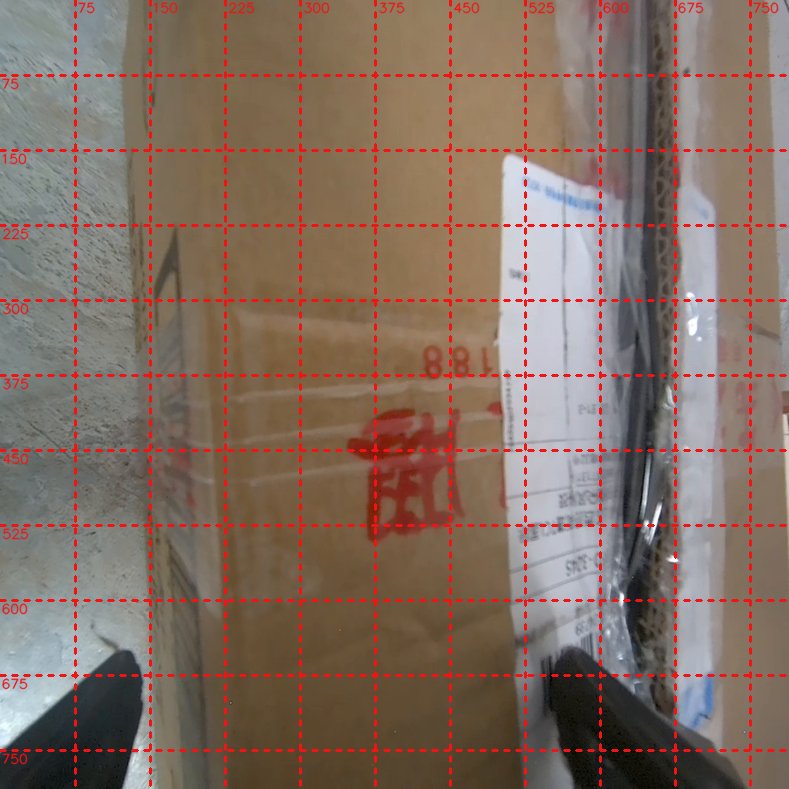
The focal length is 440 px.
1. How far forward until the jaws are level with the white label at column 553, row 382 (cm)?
Something like 2.2 cm.
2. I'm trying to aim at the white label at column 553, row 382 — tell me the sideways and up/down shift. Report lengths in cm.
4.4 cm to the right and 5.4 cm up, roughly.
